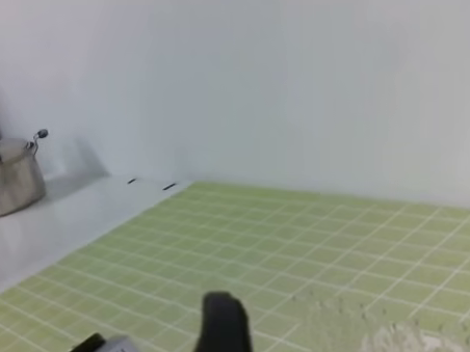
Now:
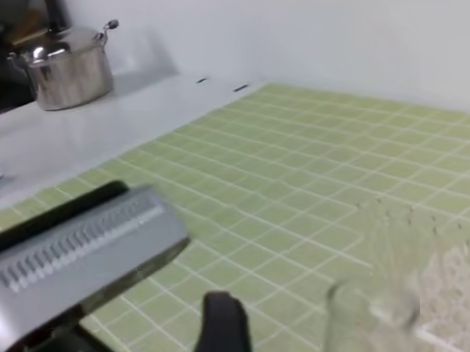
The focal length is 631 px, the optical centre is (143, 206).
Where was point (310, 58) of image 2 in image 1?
[230, 157]
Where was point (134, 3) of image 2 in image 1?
[61, 113]
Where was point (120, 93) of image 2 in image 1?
[52, 198]
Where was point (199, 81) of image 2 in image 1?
[129, 182]
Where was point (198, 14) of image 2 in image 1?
[122, 120]
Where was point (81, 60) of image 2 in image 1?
[13, 170]
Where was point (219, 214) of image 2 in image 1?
[162, 311]
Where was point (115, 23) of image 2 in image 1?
[45, 132]
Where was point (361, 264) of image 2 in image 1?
[301, 350]
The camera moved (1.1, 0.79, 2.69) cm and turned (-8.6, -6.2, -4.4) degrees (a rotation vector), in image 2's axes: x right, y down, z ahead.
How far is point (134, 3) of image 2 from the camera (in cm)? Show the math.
In image 1: (61, 113)
Lens distortion: small
Without the rotation = (61, 113) rotated by (8.6, 6.2, 4.4) degrees = (139, 11)
Shift in y = 11 - 3 = 8 px, too small to triangulate
Estimated depth ~ 155.1 cm
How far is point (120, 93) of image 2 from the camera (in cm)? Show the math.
In image 1: (52, 198)
Lens distortion: small
Without the rotation = (52, 198) rotated by (8.6, 6.2, 4.4) degrees = (125, 99)
Shift in y = 99 - 93 = 6 px, too small to triangulate
Estimated depth ~ 145.9 cm
